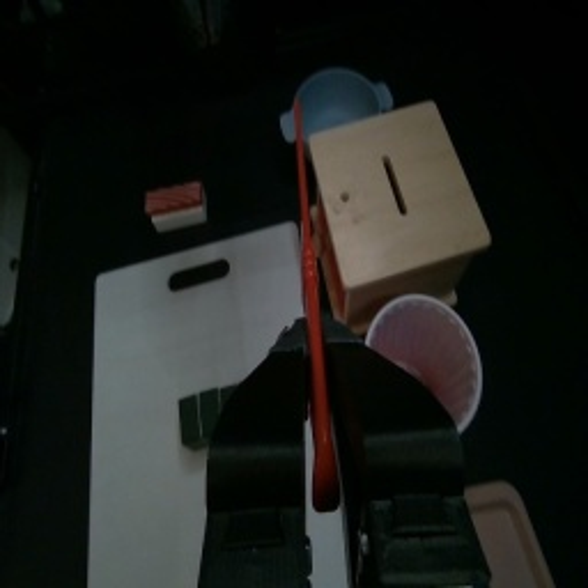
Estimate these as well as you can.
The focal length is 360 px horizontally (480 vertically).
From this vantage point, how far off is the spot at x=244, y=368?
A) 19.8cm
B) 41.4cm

B)

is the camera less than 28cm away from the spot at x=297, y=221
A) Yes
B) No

B)

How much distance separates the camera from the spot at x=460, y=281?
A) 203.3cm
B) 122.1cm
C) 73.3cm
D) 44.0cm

D)

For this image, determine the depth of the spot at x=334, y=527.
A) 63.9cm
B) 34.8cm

B)

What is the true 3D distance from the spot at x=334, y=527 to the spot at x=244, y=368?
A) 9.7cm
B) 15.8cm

B)

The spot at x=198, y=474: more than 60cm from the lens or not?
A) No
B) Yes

A)

